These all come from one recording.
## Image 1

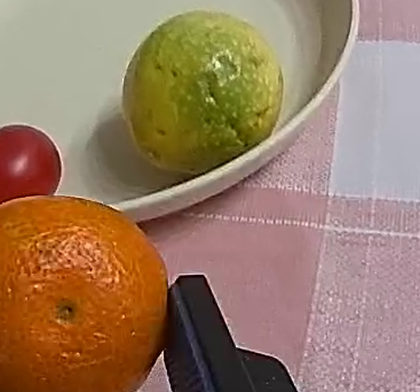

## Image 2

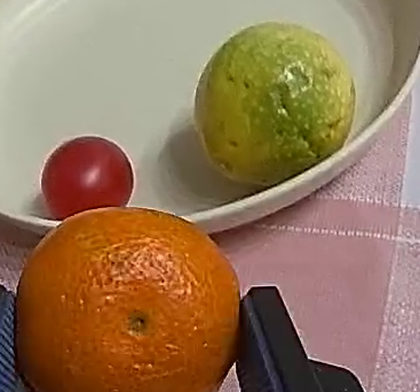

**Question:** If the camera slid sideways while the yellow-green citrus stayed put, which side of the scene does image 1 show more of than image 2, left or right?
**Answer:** right

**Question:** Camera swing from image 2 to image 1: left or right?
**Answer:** right

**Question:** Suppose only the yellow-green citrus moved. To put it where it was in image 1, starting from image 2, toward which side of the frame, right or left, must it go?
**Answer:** left

